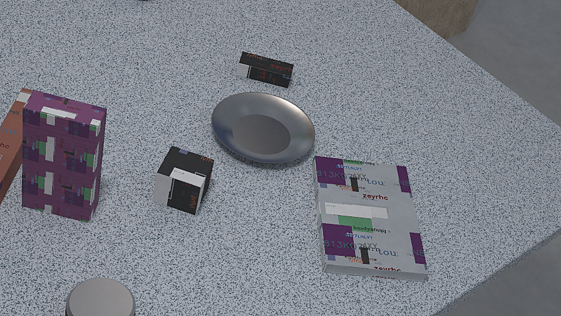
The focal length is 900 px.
the plate near (263, 127) depth: 145 centimetres
estimated depth of the box near (183, 180): 125 centimetres
lens-to-book near (367, 220) distance: 133 centimetres
straight-line distance the book near (367, 220) to the box near (183, 180): 28 centimetres
